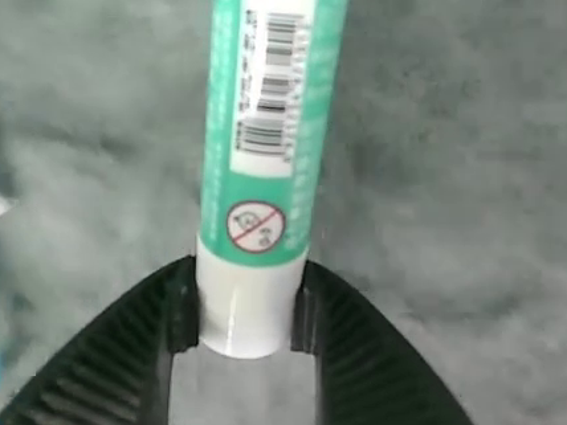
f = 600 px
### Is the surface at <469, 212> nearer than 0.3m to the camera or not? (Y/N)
Y.

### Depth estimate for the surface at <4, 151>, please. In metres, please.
About 0.130m.

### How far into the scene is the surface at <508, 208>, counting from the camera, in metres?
About 0.131m.

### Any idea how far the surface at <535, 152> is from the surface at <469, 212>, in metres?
About 0.019m.

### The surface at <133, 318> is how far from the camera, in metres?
About 0.107m.

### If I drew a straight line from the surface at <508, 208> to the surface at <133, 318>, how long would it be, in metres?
About 0.082m.

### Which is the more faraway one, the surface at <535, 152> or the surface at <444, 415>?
The surface at <535, 152>.

